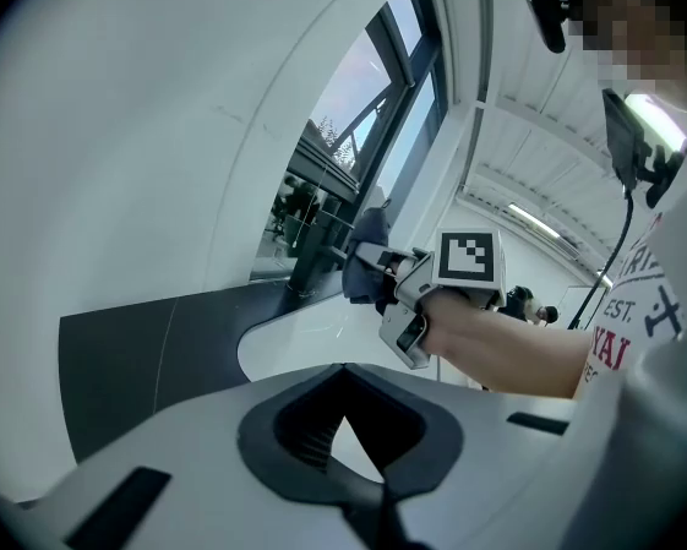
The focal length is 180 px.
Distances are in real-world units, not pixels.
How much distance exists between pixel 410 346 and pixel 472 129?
115.53 inches

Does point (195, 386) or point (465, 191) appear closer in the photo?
point (195, 386)

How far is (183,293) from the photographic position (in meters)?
0.245

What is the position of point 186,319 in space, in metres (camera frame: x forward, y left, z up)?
(0.203, 0.211, -0.060)

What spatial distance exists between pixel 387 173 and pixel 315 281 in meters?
1.410

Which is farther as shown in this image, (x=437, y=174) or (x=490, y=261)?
(x=437, y=174)

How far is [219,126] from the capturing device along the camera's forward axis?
0.581 ft

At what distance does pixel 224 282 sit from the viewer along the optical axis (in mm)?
313

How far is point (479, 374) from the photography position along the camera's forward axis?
14.1 cm

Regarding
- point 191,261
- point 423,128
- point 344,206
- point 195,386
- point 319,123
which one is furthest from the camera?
point 423,128

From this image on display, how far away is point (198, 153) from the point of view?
17.7 cm

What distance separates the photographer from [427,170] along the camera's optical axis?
1.590 m

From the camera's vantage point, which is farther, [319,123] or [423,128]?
[423,128]

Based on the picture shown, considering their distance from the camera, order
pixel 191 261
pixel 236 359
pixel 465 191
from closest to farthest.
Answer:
1. pixel 236 359
2. pixel 191 261
3. pixel 465 191

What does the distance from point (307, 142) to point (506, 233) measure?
15.812 ft

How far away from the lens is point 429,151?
5.086ft

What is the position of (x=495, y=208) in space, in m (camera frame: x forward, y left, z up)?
(3.542, -3.593, 1.565)

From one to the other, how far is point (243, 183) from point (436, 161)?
6.348 ft

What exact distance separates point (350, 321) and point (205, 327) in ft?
1.054

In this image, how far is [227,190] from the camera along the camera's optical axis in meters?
0.237

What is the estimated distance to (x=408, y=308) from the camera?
0.201 metres

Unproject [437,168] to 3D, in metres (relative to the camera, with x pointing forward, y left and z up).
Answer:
(1.548, -0.917, 1.037)

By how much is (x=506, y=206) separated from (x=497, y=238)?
188.41 inches
